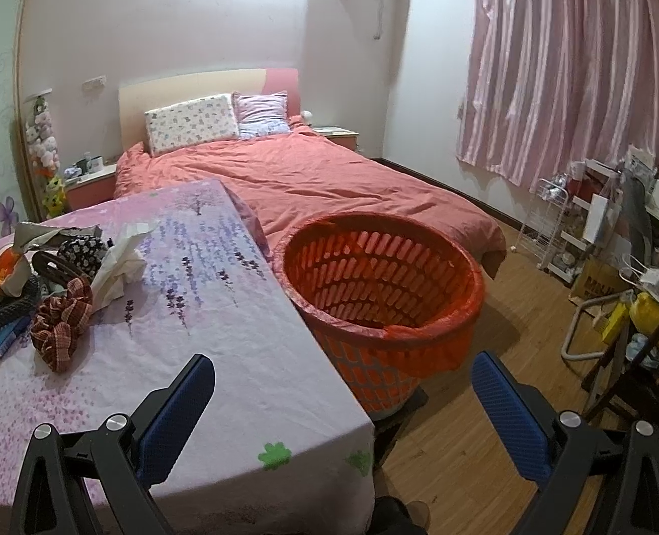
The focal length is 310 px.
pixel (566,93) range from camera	1.43 metres
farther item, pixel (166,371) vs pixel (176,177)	pixel (176,177)
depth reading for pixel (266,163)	1.60 metres
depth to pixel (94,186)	1.58 metres
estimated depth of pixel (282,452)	0.18 metres
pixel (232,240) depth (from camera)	0.39 metres
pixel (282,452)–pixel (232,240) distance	0.29 metres
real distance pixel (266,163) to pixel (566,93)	2.11 metres
